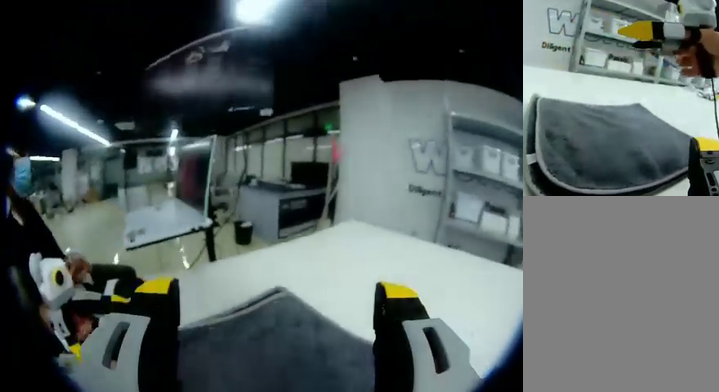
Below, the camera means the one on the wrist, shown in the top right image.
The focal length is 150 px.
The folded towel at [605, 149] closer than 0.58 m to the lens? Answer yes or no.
Yes
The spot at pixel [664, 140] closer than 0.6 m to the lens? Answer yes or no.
Yes
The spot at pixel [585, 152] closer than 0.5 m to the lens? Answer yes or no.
Yes
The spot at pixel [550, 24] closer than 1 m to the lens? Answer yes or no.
No
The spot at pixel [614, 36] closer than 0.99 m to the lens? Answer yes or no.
No
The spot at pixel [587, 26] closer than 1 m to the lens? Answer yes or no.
No
